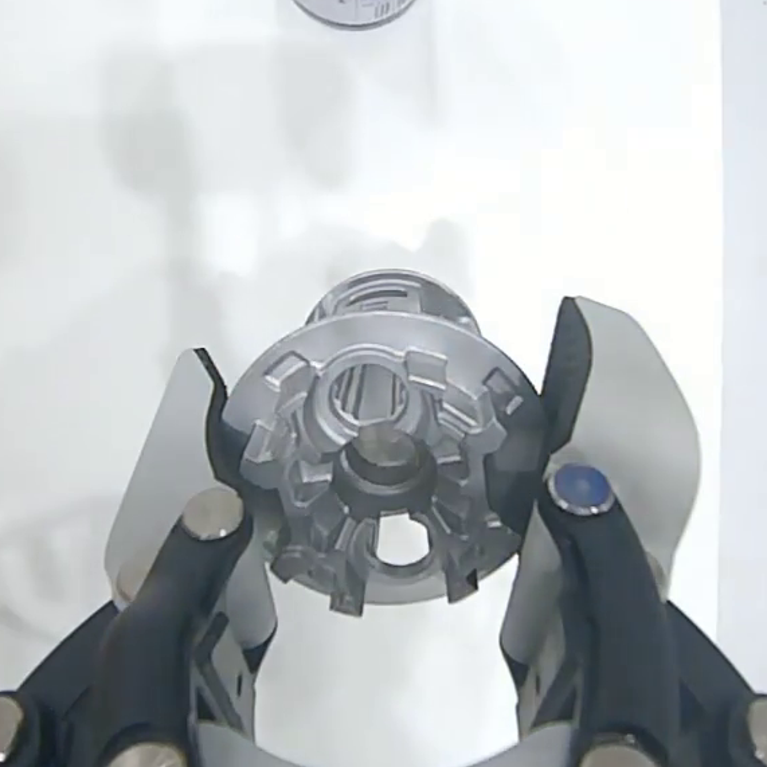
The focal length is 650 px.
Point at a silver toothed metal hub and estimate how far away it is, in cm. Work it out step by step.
Location: (388, 407)
Endpoints: (280, 341), (492, 571)
Size in pixels = √((492 - 280)² + (571 - 341)²) = 313 px
Physical size ≈ 5.4 cm
Depth = focal length × physical size / size in pixels = 650 × 5.4 / 313 = 11.2 cm
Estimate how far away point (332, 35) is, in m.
0.185
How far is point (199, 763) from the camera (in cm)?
6.1
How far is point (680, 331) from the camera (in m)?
0.206
